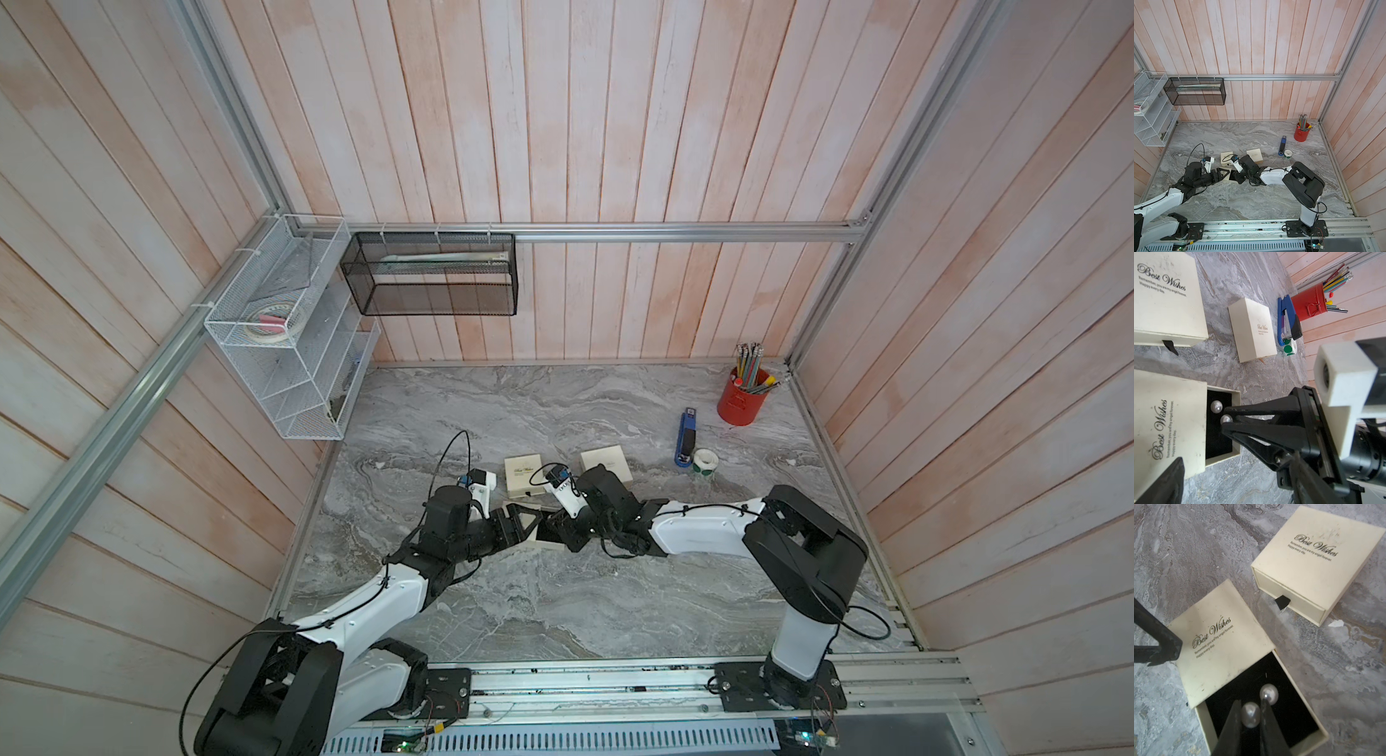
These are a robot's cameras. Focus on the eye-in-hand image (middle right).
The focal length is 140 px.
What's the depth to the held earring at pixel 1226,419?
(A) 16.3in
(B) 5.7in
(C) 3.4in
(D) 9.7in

(B)

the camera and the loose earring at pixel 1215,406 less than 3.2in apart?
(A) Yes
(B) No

(B)

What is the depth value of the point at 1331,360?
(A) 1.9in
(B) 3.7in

(B)

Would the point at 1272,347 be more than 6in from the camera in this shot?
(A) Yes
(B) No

(A)

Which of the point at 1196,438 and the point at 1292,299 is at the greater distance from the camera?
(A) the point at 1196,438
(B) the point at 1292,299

(B)

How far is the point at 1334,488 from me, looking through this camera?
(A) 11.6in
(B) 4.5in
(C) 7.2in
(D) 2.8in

(B)

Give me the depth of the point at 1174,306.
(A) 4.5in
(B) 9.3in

(A)

